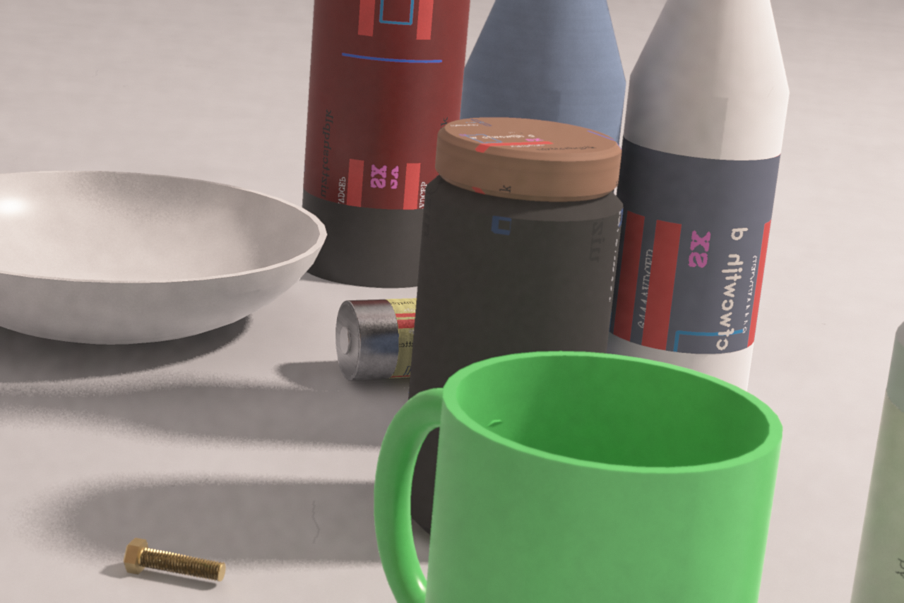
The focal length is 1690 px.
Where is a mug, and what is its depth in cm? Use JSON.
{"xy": [578, 508], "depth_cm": 35.8}
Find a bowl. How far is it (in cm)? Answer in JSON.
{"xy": [143, 246], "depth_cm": 81.4}
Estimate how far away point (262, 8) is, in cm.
180.6
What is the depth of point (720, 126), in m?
0.61
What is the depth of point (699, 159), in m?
0.62
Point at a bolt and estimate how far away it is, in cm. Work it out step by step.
Position in the image: (169, 562)
Opposite edges: (125, 553), (225, 573)
Apparent size = sqrt((225 - 125)^2 + (573 - 553)^2) = 102 px
Physical size: about 3.1 cm
Distance from the camera = focal length * physical size / apparent size = 1690 * 3.1 / 102 = 51.4 cm
